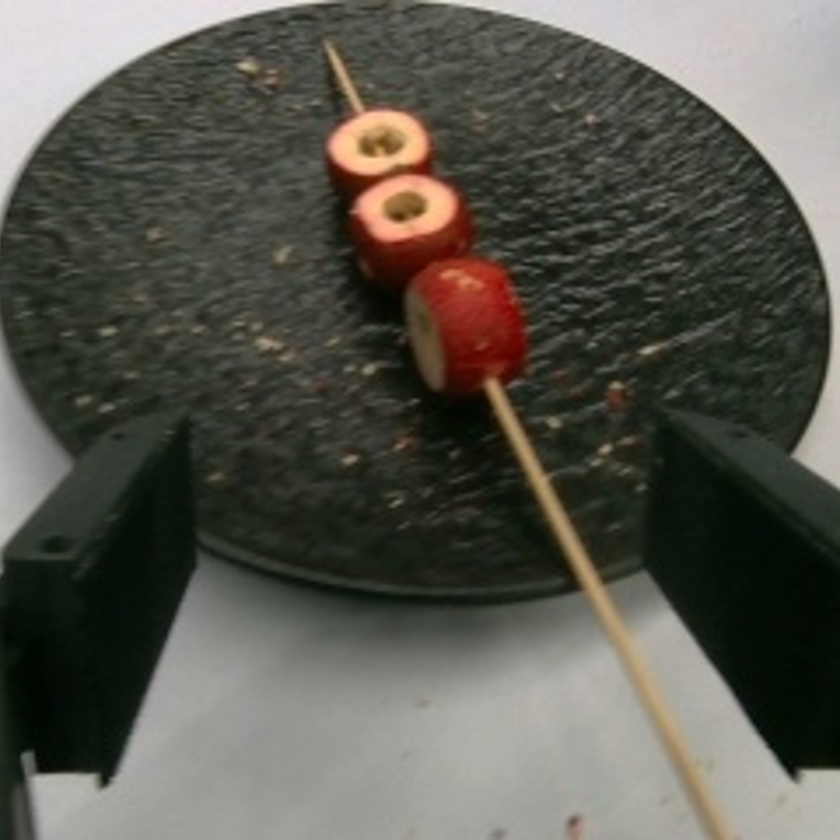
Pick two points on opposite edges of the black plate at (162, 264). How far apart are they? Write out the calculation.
Actual span ≈ 19.8 cm
Edges: (0, 231), (825, 368)
Span in the image = √((825 - 0)² + (368 - 231)²) = 836 px
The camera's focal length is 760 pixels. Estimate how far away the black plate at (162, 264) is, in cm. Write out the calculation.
Depth = focal length · actual span / span in the image = 760 · 19.8 / 836 = 18.0 cm
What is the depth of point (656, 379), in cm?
18.2
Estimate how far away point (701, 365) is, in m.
0.182
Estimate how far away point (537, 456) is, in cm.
16.9
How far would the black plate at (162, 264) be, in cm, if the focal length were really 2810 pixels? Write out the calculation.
Depth = focal length · actual span / span in the image = 2810 · 19.8 / 836 = 66.6 cm
